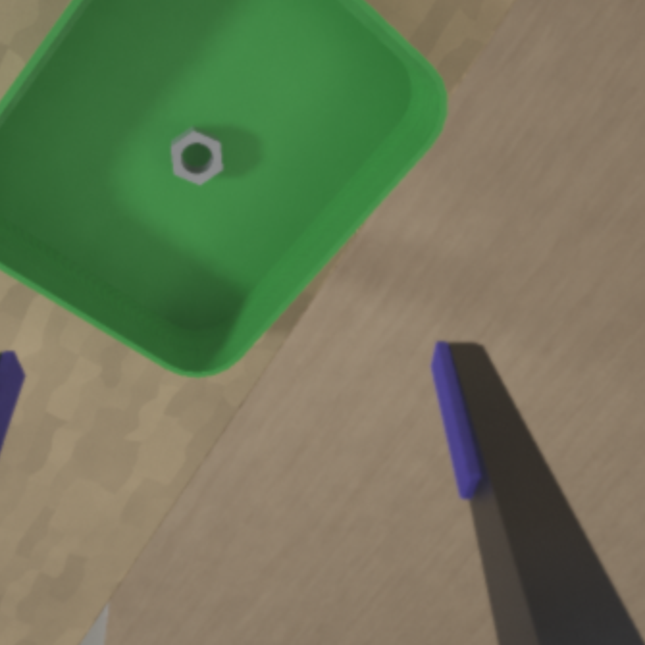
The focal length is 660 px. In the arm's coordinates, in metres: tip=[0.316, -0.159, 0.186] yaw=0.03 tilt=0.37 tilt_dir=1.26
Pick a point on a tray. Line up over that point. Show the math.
Tray: pixel (222, 72)
Going straight down, the gripper lands at: (203, 141)
Offset right in the image ~ 0.010 m
Offset up in the image ~ 0.025 m
Image right, in the arm's axes = (cos(yaw), sin(yaw)) = (cos(0.03), sin(0.03)) = (1.000, 0.030)
Image up, in the arm's axes = (-sin(yaw), cos(yaw)) = (-0.030, 1.000)
Move = offset right * image right + offset up * image up = 0.010 * (1.000, 0.030) + 0.025 * (-0.030, 1.000) = (0.009, 0.025) m
New position = tip + move = (0.316, -0.159) + (0.009, 0.025) = (0.325, -0.134) m
Distance to move = sqrt(0.009**2 + 0.025**2) = 0.027 m
Lined up to begin with (within 0.02 m)? 0.027 >= 0.02, so no
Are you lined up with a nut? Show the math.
Nut: pixel (203, 170)
Going straight down, the gripper lands at: (203, 141)
Offset right in the image ~ 0.000 m
Offset up in the image ~ -0.013 m
Image right, in the arm's axes = (cos(yaw), sin(yaw)) = (cos(0.03), sin(0.03)) = (1.000, 0.030)
Image up, in the arm's axes = (-sin(yaw), cos(yaw)) = (-0.030, 1.000)
Move = offset right * image right + offset up * image up = 0.000 * (1.000, 0.030) + (-0.013) * (-0.030, 1.000) = (0.000, -0.013) m
New position = tip + move = (0.316, -0.159) + (0.000, -0.013) = (0.316, -0.172) m
Distance to move = sqrt(0.000**2 + (-0.013)**2) = 0.013 m
Lined up (within 0.02 m)? 0.013 < 0.02, so yes
